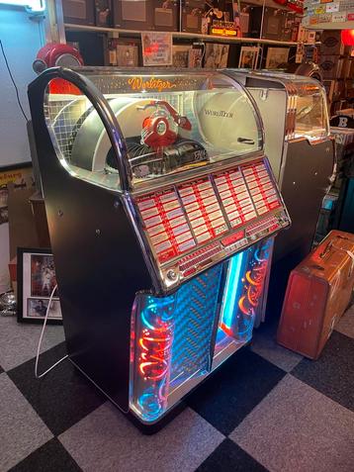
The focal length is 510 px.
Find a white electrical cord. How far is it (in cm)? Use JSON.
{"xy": [40, 342], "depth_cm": 244.9}
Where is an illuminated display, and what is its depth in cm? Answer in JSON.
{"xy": [173, 339], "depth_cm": 197.2}
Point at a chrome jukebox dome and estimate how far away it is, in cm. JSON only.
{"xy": [150, 123], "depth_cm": 189.6}
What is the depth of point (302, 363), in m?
2.477
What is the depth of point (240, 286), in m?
2.251
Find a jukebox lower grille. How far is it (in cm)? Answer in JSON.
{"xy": [195, 326], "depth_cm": 206.4}
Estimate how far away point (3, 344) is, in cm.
251.4
